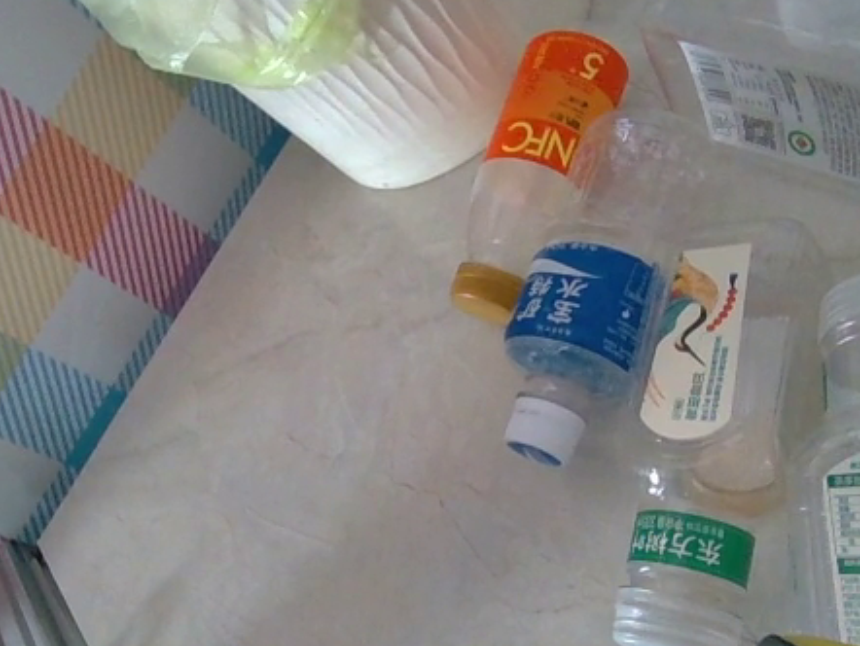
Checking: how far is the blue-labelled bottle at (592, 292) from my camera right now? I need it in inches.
The depth is 12.4 in.
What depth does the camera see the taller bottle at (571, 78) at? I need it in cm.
The depth is 38.7 cm.
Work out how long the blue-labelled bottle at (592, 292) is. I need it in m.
0.168 m end to end.
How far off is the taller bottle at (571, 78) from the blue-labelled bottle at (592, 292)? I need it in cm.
That's roughly 13.9 cm.
